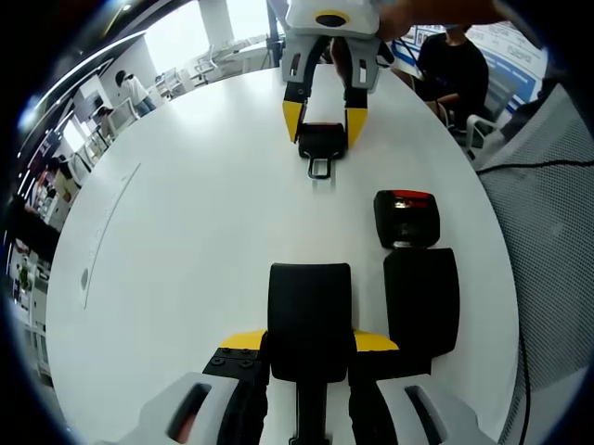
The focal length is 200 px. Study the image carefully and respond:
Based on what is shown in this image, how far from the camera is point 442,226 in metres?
0.153

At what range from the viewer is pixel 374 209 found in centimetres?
15.7

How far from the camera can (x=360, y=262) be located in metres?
0.145

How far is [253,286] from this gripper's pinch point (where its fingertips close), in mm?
56

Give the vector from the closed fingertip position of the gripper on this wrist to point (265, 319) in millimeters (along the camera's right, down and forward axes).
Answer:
(-33, 0, 15)

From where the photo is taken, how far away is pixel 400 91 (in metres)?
0.297

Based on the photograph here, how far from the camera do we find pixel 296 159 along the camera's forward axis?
0.200 metres

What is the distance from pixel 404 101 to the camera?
10.64 inches

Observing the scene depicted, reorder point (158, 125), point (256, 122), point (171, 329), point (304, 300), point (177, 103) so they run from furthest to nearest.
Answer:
1. point (177, 103)
2. point (158, 125)
3. point (256, 122)
4. point (171, 329)
5. point (304, 300)

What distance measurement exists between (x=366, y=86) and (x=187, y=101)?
52.3 cm

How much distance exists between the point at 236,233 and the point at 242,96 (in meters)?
0.333

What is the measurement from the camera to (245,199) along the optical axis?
180 mm

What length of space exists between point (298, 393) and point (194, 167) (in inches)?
10.31

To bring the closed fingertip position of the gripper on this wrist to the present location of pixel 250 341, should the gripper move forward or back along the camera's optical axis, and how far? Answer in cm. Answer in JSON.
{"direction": "back", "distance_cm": 2.9}

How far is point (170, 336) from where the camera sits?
123mm

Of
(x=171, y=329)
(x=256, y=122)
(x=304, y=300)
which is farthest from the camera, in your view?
(x=256, y=122)

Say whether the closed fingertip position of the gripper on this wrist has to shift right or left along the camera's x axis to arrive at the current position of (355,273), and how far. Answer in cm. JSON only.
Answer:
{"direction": "right", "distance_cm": 3.3}

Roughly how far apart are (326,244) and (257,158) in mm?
131

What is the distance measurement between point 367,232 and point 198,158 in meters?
0.232

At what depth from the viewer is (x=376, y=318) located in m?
0.125

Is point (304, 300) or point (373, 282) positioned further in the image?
point (373, 282)

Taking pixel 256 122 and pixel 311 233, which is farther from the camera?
pixel 256 122

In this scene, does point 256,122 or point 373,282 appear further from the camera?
point 256,122

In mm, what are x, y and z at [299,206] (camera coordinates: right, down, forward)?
(-7, -28, 172)

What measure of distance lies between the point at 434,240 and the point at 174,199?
0.266m

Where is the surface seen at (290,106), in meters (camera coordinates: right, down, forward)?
(-0.017, -0.137, 0.172)

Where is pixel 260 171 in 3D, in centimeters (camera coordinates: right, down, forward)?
(-4.9, -7.1, 19.6)
